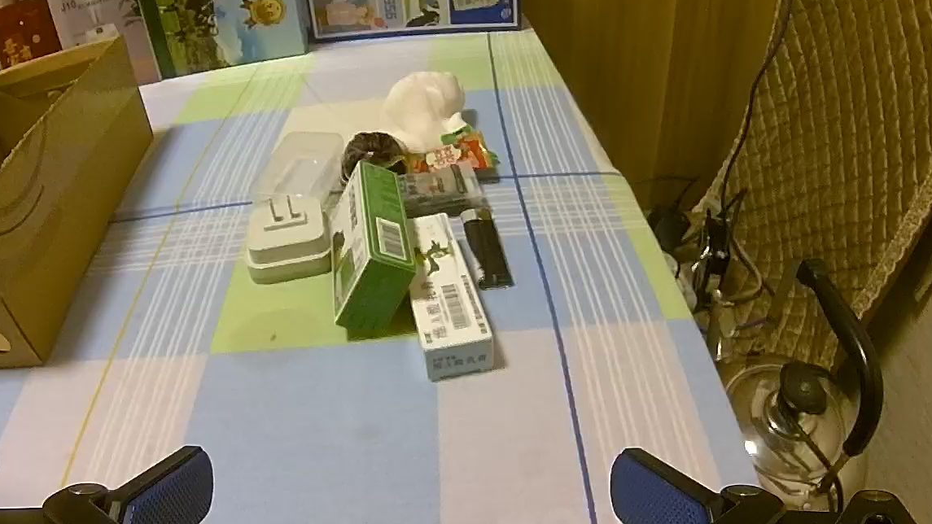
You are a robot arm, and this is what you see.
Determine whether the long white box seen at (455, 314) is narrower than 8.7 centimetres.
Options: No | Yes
Yes

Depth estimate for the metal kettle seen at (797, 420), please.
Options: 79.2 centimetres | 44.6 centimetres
44.6 centimetres

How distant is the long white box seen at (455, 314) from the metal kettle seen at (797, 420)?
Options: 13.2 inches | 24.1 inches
13.2 inches

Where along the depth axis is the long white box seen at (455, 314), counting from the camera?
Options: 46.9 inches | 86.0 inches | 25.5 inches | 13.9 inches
13.9 inches

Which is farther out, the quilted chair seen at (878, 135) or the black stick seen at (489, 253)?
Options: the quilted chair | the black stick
the quilted chair

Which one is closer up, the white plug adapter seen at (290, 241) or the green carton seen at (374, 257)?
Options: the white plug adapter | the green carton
the green carton

